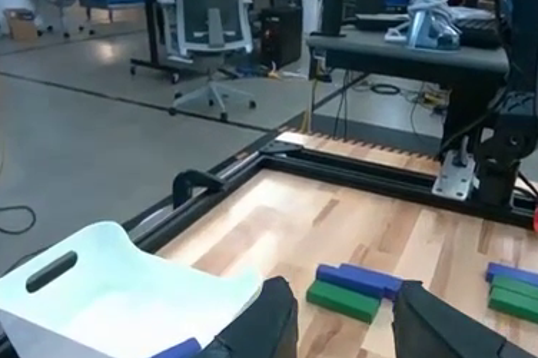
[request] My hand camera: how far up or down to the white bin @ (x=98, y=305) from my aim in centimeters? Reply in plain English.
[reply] Jog 18.7 cm down.
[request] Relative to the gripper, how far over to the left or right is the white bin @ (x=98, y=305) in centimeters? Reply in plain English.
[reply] About 22.1 cm left, I think.
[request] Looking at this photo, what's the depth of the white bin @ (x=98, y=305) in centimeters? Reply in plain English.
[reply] That's 46.8 cm.
